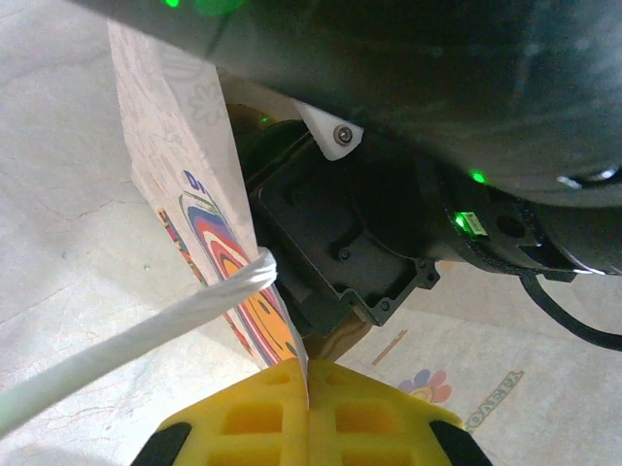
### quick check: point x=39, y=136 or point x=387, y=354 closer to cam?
point x=39, y=136

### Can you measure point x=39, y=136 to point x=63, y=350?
approximately 16.5 centimetres

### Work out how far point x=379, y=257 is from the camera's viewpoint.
approximately 12.5 centimetres

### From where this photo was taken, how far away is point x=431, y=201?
approximately 9.4 centimetres

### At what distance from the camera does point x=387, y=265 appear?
approximately 12.7 centimetres

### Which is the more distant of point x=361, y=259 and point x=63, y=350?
point x=63, y=350

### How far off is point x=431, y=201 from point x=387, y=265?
approximately 3.8 centimetres

